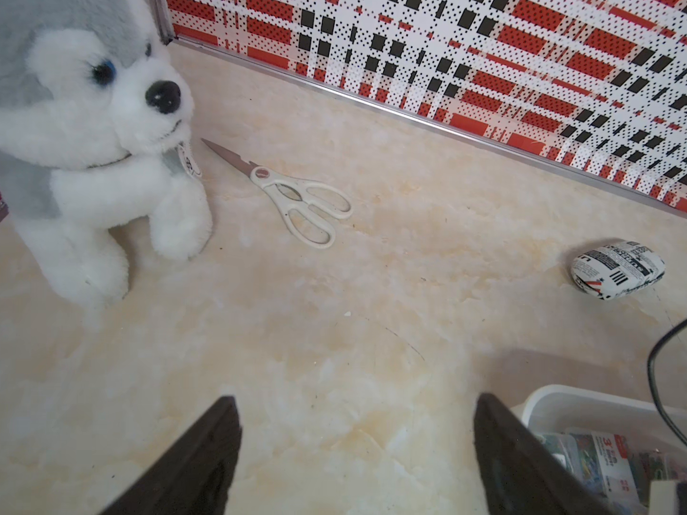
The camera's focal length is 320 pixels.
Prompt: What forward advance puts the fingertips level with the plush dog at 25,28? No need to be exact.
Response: About 0.10m.

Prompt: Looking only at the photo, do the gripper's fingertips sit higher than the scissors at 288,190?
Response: No.

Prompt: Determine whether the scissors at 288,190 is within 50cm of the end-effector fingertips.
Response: yes

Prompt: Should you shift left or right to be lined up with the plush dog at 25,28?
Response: From what I can see, left.

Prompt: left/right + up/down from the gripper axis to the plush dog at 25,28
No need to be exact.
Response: You'd move 0.14m to the left and 0.10m up.

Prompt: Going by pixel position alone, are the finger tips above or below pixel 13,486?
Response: The finger tips appear above pixel 13,486 in the image.

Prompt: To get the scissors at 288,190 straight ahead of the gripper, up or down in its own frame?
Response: Move the gripper down.

